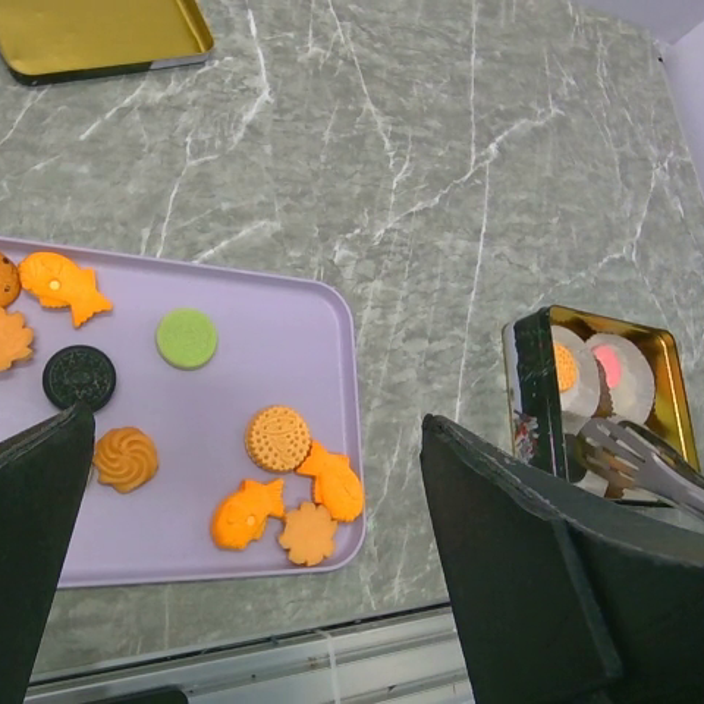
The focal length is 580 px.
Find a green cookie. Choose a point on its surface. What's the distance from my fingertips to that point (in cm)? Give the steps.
Where the fingertips would meet: at (255, 424), depth ≈ 14.9 cm
Green cookie: at (187, 336), depth ≈ 41.5 cm
Forward = object depth − fingertip depth = 41.5 − 14.9 = 26.6 cm
Right of the fingertips ≈ -6.0 cm
Down from the fingertips ≈ -3.1 cm
Distance = √(forward² + right² + down²) = √(26.6² + (-6.0)² + (-3.1)²) = 27.4 cm
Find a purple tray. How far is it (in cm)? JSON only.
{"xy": [285, 352], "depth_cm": 44.8}
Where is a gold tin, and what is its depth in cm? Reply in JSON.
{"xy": [50, 40], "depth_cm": 44.5}
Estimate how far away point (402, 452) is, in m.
0.468
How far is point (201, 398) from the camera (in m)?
0.412
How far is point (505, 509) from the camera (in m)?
0.094
